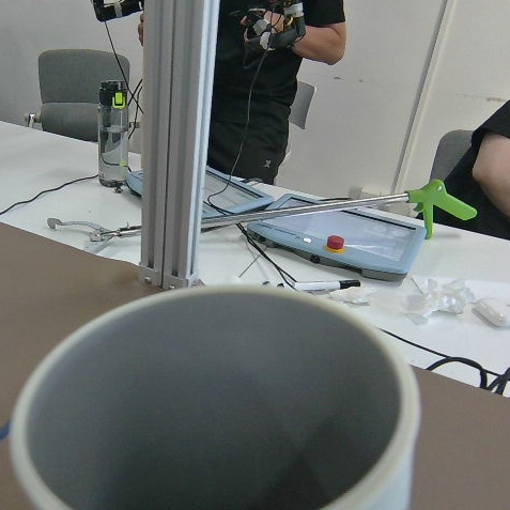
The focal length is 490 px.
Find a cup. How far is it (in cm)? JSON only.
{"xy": [237, 397], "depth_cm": 15.0}
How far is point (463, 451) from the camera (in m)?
0.404
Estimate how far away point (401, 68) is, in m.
2.074
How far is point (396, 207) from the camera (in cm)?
107.7
